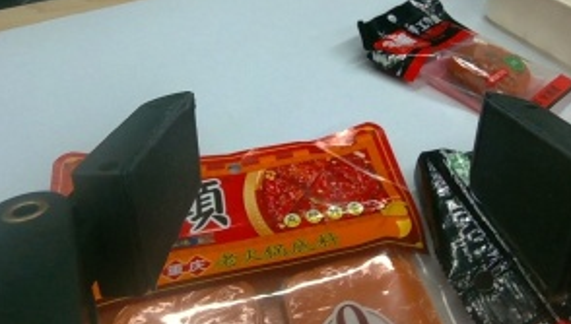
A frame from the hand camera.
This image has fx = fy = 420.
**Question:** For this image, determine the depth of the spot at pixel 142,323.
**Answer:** 17.7 centimetres

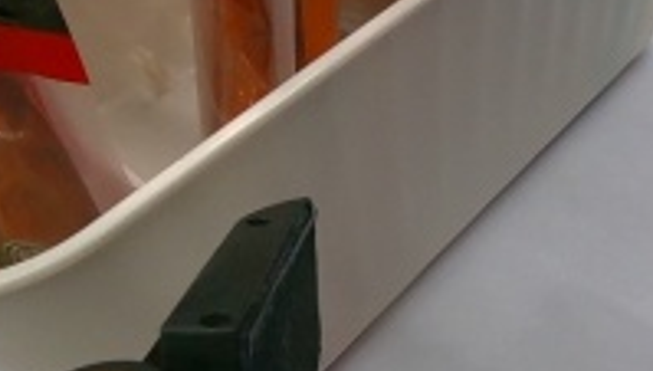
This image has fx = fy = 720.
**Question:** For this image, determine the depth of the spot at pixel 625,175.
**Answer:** 20.4 centimetres

